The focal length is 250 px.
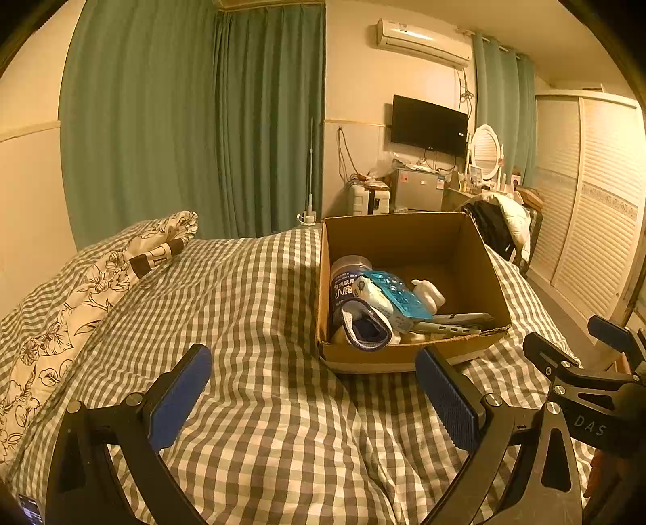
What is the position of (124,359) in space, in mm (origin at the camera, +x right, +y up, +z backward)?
(-307, -136, -300)

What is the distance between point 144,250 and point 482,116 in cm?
262.8

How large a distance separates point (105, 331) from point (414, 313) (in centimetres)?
49.5

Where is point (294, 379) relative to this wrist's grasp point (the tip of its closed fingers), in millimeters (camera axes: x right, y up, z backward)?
(-20, -78, -125)

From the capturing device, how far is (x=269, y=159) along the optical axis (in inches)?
77.36

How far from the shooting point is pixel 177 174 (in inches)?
50.51

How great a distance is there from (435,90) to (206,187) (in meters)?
2.132

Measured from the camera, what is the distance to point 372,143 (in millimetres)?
1828

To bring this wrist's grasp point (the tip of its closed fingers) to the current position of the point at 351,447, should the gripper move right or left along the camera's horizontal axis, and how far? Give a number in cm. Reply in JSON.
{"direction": "right", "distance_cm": 3.6}

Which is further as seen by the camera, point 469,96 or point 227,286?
point 469,96

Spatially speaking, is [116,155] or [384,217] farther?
[116,155]

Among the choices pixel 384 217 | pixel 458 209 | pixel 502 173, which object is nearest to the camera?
pixel 384 217

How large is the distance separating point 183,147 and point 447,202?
2098 millimetres

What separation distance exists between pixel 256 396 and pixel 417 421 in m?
0.182

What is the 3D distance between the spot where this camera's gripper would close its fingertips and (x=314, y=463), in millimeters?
120

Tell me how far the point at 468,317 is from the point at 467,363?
0.080 m

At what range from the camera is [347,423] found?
0.752ft

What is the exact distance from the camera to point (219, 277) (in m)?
0.405

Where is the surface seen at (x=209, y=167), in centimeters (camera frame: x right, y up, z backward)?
(-85.0, 88.4, -176.3)

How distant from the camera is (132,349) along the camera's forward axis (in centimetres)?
31.6

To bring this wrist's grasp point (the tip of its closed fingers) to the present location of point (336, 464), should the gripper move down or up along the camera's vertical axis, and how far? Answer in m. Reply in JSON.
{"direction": "down", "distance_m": 0.123}

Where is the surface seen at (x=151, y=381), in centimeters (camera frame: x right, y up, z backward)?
(-22.0, -14.4, -26.3)

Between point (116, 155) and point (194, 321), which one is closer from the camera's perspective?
point (194, 321)

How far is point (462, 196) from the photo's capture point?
1.653 meters

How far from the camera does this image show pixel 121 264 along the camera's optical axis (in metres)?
0.375

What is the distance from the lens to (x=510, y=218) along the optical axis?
899mm

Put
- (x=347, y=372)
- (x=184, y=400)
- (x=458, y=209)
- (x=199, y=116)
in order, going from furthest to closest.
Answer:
1. (x=199, y=116)
2. (x=458, y=209)
3. (x=347, y=372)
4. (x=184, y=400)
